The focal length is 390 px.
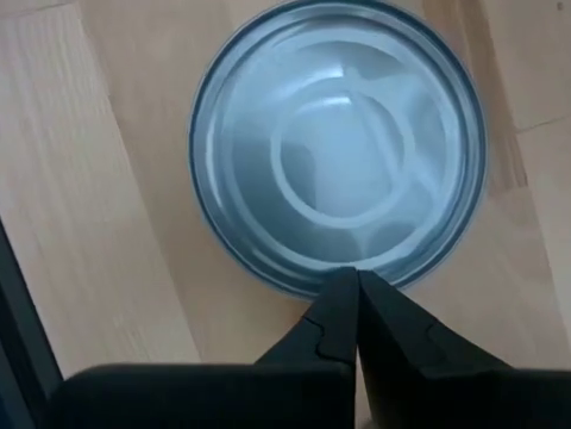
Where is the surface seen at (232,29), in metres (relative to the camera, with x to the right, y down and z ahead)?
(-0.017, -0.062, 0.130)

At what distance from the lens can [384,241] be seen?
0.401ft

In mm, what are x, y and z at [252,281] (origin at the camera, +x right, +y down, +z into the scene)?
(-11, 24, 136)

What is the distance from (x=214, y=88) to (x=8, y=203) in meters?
0.076

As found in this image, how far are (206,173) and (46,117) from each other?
56 mm

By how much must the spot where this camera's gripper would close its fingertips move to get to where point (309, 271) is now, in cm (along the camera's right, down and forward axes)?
(-1.4, -0.1, 1.4)

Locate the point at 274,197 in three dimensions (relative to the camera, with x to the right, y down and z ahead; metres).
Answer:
(-0.003, -0.005, 0.122)

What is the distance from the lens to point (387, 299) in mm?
81

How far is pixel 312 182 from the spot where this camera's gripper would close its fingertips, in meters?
0.035

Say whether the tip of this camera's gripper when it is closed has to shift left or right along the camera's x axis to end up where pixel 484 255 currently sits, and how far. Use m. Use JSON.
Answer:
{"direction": "right", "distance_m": 0.055}

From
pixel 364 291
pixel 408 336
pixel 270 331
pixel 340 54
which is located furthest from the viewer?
pixel 270 331

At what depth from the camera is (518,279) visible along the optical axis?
0.466 feet

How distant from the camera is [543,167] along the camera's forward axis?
140mm

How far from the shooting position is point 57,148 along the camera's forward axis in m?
0.131

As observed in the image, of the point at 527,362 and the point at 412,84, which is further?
the point at 527,362

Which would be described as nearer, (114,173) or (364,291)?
(364,291)

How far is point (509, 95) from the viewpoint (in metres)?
0.138

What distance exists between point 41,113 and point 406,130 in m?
0.117

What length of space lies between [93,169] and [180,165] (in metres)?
0.028

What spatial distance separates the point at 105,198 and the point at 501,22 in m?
0.156

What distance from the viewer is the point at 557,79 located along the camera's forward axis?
5.45 inches

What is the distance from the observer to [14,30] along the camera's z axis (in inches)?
5.04

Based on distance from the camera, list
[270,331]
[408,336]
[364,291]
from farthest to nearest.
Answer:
[270,331] > [364,291] > [408,336]

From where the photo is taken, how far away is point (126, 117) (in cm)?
13.1

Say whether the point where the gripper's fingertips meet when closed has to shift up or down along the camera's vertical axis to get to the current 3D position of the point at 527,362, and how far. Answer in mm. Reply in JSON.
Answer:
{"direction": "down", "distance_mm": 41}
